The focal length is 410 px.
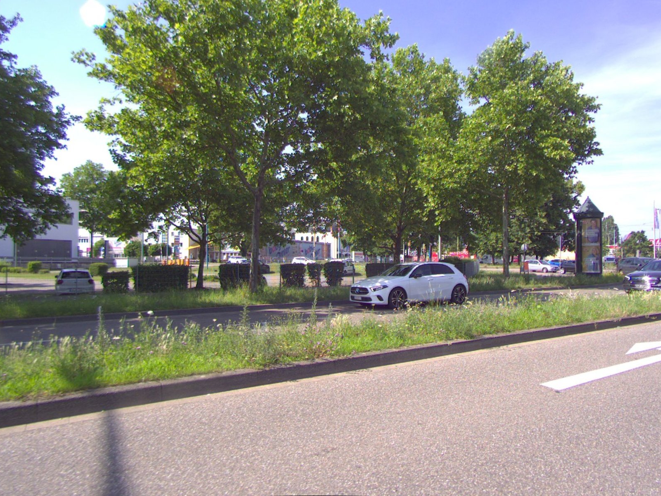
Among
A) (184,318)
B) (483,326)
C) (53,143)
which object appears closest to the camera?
(483,326)

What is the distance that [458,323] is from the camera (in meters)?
6.42

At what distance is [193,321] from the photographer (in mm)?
9404

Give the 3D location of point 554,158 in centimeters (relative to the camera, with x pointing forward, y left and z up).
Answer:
(1948, -1054, 407)

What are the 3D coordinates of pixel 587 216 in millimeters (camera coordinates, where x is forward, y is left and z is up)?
(27115, -16859, 1975)

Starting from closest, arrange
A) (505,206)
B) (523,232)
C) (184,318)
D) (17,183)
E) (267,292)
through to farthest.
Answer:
(184,318) → (267,292) → (17,183) → (505,206) → (523,232)

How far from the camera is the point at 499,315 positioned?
7.46 meters

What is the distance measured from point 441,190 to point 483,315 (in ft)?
49.2

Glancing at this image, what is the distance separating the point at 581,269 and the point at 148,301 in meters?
25.3

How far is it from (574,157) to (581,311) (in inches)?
700

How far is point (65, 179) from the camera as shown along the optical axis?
7016cm

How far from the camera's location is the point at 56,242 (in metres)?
65.0

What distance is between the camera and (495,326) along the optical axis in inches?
275

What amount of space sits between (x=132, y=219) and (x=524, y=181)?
868 inches

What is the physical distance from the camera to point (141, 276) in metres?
19.7

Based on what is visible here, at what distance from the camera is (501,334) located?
6.73 m

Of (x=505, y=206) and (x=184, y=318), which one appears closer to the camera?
(x=184, y=318)

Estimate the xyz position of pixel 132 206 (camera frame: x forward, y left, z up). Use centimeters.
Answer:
(2396, 1176, 241)

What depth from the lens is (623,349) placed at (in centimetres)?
624

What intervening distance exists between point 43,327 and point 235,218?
57.0 ft

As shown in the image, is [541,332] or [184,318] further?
[184,318]

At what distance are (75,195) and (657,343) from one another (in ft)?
273
